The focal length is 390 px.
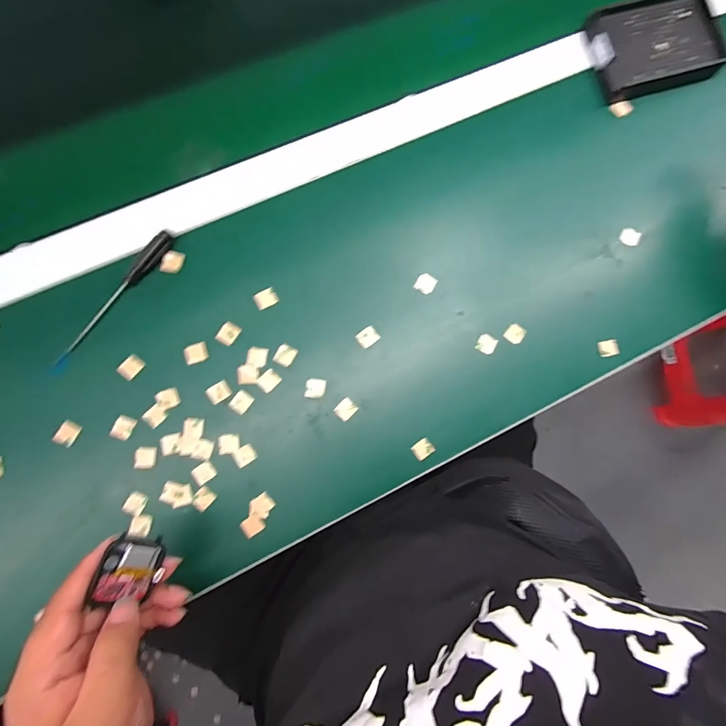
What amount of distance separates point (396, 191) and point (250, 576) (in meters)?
0.495

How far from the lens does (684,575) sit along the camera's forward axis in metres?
1.137

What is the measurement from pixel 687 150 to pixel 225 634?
77.5cm

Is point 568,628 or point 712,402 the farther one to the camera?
point 712,402

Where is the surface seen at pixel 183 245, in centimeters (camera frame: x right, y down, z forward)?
(-16.4, -10.6, 36.8)

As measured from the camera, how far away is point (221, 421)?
1.143 ft

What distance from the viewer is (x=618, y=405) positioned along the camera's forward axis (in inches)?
47.09

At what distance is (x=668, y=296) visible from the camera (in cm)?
44.6

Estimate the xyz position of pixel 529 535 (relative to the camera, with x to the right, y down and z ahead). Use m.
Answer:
(0.168, 0.174, 0.373)

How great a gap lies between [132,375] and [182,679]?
1004 mm

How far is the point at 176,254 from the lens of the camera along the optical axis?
365mm

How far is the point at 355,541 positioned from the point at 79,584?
21.7cm

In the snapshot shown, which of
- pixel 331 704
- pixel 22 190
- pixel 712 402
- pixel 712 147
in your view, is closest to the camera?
pixel 331 704

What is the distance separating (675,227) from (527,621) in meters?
0.464

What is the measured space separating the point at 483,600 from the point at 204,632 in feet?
1.176

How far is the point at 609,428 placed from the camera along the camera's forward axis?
4.038ft

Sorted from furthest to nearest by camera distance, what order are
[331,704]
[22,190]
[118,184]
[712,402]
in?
[712,402] → [118,184] → [22,190] → [331,704]

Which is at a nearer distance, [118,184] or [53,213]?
[53,213]

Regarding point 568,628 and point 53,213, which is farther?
point 53,213

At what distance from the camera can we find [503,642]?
22.4cm

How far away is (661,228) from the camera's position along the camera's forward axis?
449 millimetres

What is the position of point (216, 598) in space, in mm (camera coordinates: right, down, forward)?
(-177, 289, 466)

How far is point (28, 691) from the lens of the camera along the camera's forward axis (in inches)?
8.57
